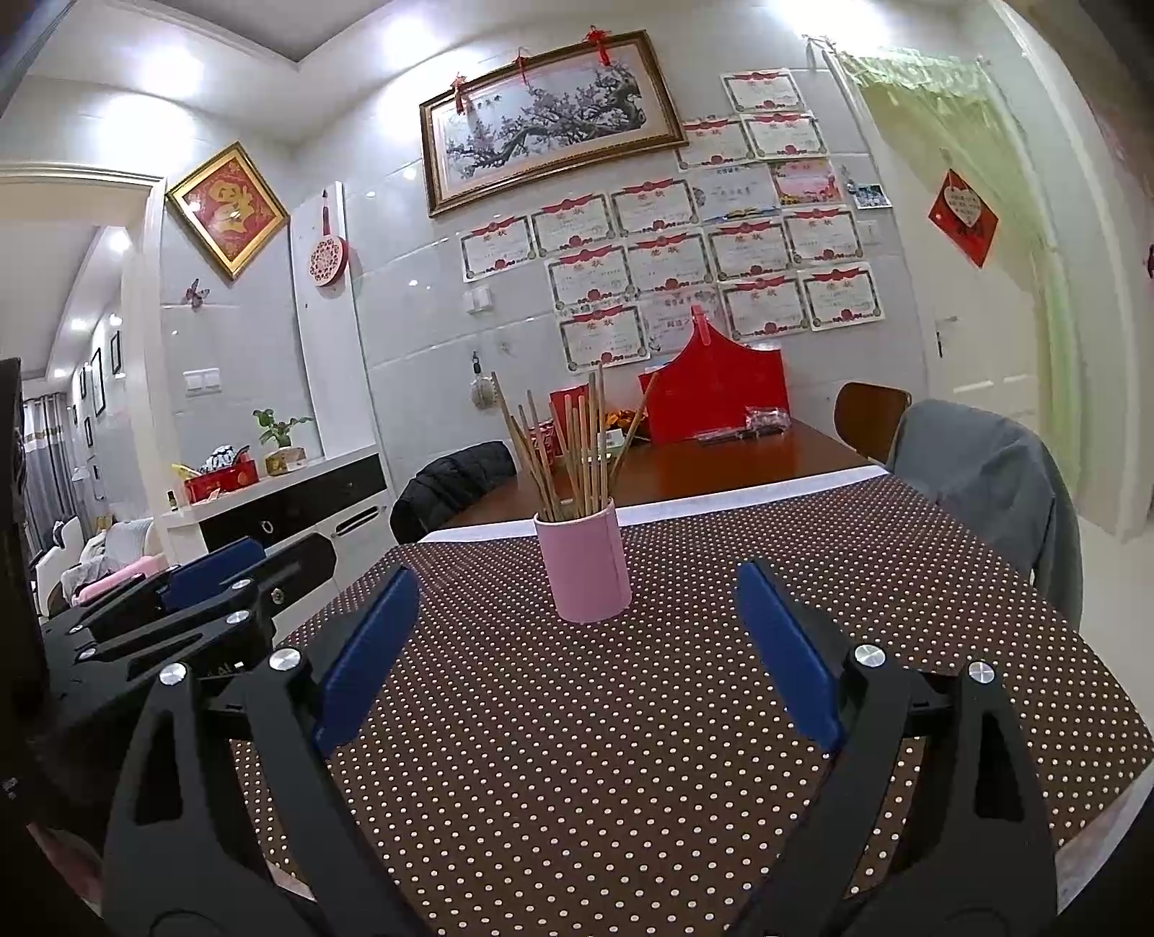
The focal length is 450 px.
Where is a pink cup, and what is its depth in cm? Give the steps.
Pixel: (583, 551)
Edge pixels: (547, 573), (624, 557)
Apparent span = sqrt((624 - 547)^2 + (573 - 557)^2) = 79 px
Physical span: about 7.5 cm
Depth = focal length * physical span / apparent span = 450 * 7.5 / 79 = 42.7 cm
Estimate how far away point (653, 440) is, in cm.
125.8
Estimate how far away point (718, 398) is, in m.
1.173
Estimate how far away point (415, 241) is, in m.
1.485
